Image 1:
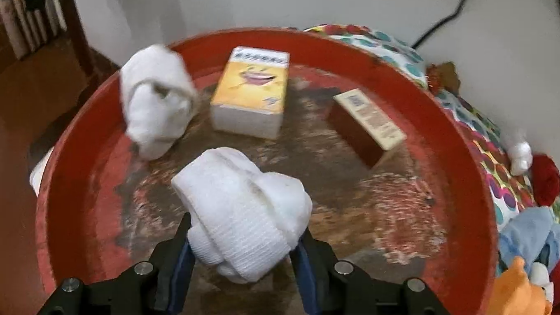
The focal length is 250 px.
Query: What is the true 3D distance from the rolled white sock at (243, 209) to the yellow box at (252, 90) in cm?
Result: 11.8 centimetres.
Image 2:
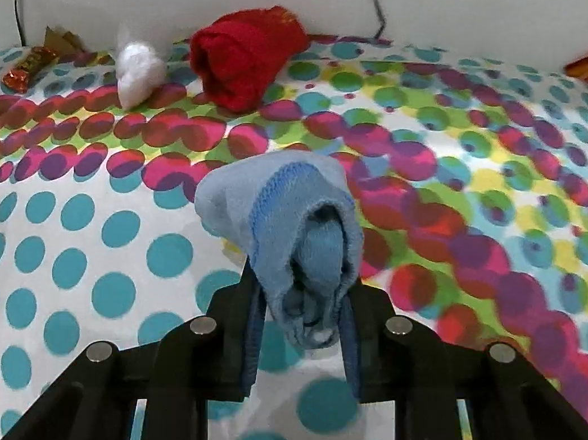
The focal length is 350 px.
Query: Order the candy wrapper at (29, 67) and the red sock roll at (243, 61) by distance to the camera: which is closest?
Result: The red sock roll.
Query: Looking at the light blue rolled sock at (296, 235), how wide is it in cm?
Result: 3.4 centimetres.
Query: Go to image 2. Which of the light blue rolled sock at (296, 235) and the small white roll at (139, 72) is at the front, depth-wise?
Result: The light blue rolled sock.
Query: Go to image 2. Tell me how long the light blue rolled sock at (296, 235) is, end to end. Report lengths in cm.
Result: 5.1 centimetres.
